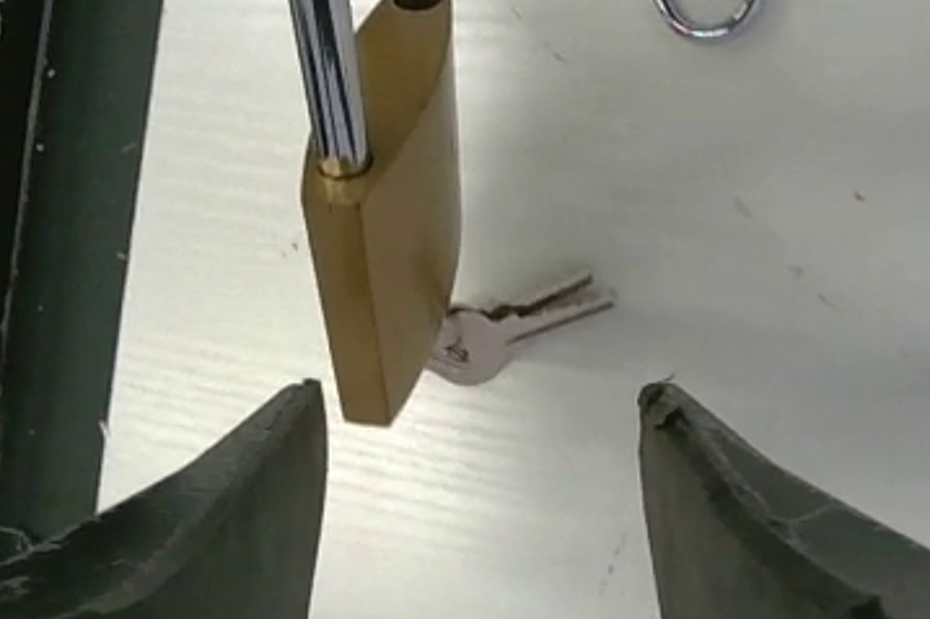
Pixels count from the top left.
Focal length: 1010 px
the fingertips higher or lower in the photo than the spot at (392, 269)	Lower.
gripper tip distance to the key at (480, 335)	85 mm.
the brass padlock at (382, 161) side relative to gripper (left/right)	Left.
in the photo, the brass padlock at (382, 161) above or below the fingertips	Above.
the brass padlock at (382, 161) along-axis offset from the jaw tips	27 mm.
